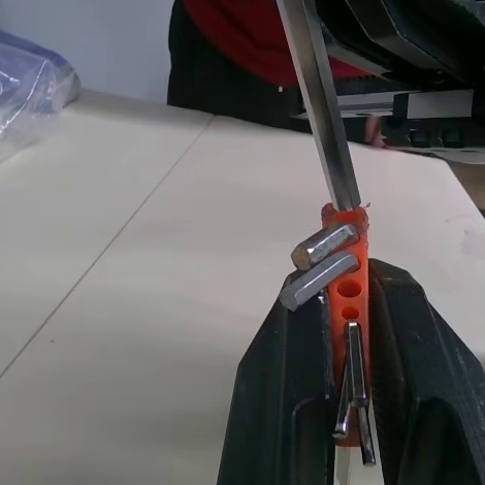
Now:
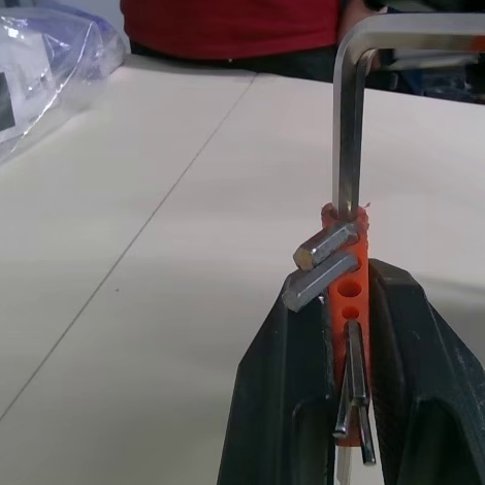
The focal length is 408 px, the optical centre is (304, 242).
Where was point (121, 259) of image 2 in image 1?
[58, 308]
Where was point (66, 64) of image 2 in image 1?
[15, 99]
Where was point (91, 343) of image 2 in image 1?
[17, 401]
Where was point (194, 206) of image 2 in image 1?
[140, 252]
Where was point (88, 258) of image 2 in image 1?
[22, 306]
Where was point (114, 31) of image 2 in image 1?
[70, 68]
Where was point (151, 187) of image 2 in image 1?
[96, 230]
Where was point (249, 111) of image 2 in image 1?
[203, 154]
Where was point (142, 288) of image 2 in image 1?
[79, 339]
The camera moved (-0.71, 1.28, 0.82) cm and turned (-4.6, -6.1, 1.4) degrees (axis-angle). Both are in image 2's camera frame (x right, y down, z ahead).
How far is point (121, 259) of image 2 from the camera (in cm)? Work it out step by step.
Same point in image 1: (58, 308)
Lens distortion: small
With the camera's turn undone = (58, 308) rotated by (4.6, 6.1, -1.4) degrees = (117, 277)
Disparity in y = 277 - 259 = 18 px
Pixels from centre = 277 - 242 = 35 px
Depth = (focal length * move down - pixels from centre * move ahead) / disparity = (408 * 1.28 - 35 * 0.82) / 18 = (522.24 - 28.7) / 18 = 493.54 / 18 = 27.4 cm
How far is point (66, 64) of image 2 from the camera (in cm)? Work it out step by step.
Same point in image 1: (15, 99)
Lens distortion: too large to triangulate
Estimated depth ~ 42.8 cm
